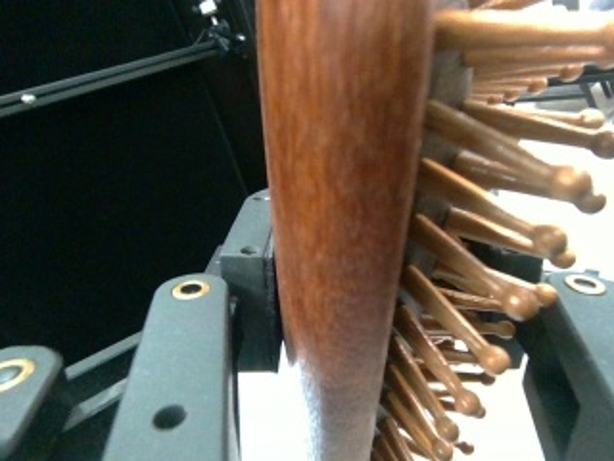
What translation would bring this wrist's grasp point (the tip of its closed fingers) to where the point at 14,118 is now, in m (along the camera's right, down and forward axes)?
(-0.660, -0.255, 0.845)

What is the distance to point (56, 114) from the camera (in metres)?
1.00

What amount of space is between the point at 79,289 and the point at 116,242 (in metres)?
0.15

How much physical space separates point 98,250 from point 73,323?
207mm

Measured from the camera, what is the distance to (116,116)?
1.08m

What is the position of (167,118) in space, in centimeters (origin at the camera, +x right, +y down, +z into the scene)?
(-37.7, -30.7, 116.2)

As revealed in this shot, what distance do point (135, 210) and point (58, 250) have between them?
0.20 meters

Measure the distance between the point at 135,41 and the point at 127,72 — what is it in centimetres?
8.4

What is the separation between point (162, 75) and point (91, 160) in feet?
0.95

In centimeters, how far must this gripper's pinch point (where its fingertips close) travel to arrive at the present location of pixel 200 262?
123.9

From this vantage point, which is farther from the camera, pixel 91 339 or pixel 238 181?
pixel 238 181

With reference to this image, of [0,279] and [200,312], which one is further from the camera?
[0,279]

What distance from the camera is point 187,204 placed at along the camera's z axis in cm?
124.0

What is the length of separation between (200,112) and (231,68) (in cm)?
15.4

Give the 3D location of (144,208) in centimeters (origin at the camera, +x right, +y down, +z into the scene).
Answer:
(-44.2, -6.1, 117.2)

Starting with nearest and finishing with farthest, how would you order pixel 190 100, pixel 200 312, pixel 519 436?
1. pixel 200 312
2. pixel 519 436
3. pixel 190 100

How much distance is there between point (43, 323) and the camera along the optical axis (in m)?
1.10

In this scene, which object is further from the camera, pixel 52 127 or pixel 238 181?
pixel 238 181

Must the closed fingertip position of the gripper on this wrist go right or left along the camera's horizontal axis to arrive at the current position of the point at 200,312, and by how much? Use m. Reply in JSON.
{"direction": "left", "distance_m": 0.034}

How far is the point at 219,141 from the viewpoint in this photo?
1269 mm

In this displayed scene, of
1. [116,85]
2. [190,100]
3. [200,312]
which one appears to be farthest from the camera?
[190,100]

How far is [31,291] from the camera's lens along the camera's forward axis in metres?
1.07

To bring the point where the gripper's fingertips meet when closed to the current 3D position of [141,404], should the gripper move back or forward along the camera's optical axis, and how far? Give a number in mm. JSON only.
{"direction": "back", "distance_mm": 57}

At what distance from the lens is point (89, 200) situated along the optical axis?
1.09 meters

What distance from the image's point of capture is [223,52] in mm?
1174

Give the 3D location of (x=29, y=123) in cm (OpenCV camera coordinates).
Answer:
(-62.5, -24.1, 97.8)

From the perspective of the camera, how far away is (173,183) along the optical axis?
3.955ft
